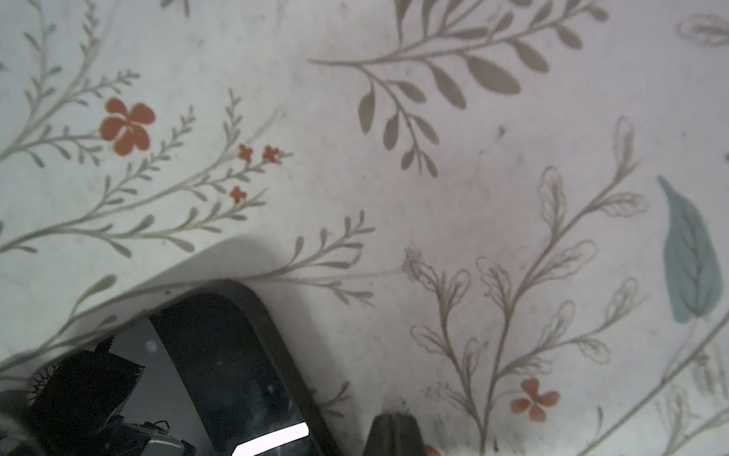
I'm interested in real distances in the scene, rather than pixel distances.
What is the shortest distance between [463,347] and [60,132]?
12.0cm

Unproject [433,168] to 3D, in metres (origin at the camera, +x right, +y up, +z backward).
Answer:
(0.018, 0.014, -0.085)

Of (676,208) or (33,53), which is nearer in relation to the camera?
(676,208)

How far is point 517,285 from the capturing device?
0.279 ft

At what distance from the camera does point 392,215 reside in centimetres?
8.8

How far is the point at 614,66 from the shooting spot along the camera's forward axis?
0.247 ft

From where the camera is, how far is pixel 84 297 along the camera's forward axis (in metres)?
0.104

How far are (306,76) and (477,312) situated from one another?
0.233 feet

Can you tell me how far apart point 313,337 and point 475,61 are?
7.8 cm

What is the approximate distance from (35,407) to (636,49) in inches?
6.84

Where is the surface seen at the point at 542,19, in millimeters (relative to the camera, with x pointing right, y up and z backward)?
(41, 45, -77)

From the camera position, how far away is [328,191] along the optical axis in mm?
90

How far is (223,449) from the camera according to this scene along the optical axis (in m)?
0.092

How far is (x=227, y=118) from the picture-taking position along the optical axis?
0.091 meters

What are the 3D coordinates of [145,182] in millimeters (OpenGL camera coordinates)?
(-57, 11, -97)

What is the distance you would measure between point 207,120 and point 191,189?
1.7cm

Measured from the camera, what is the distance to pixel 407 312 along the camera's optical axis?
9.0 cm

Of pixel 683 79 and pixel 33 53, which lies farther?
pixel 33 53

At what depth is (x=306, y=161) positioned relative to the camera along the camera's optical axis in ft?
0.294

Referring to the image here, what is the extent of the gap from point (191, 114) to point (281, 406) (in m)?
0.073
